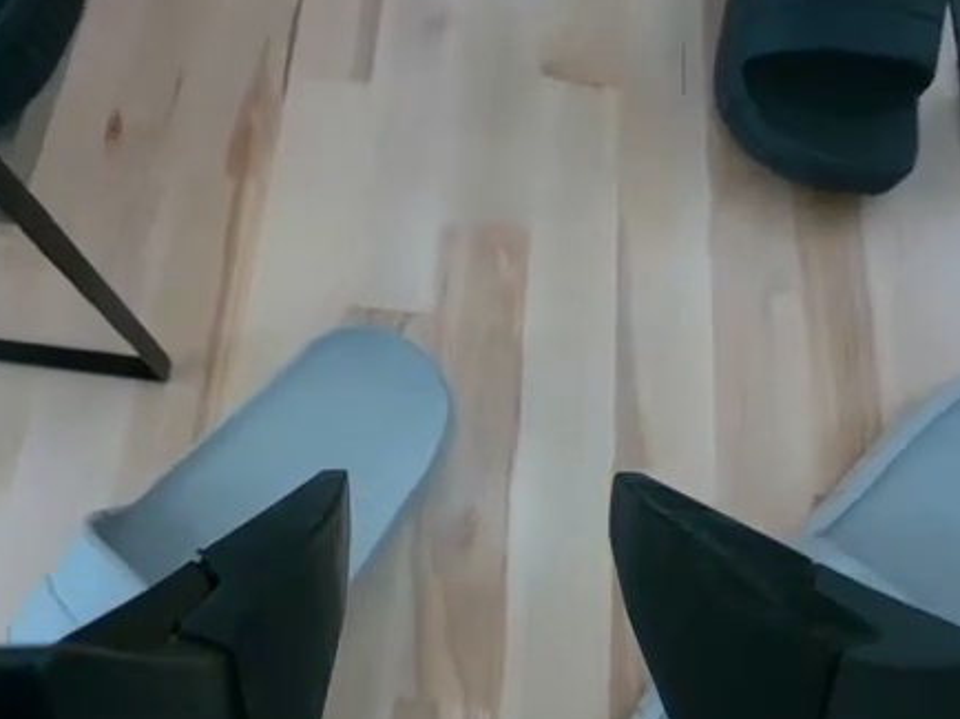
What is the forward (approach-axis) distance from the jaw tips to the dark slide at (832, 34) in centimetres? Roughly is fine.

~27 centimetres

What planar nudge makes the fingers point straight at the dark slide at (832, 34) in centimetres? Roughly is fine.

18 centimetres to the right, then 9 centimetres up

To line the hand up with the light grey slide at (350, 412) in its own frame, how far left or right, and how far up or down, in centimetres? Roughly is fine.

4 centimetres to the left, then 6 centimetres down

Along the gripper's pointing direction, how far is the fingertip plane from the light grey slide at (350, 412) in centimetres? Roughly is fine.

~18 centimetres

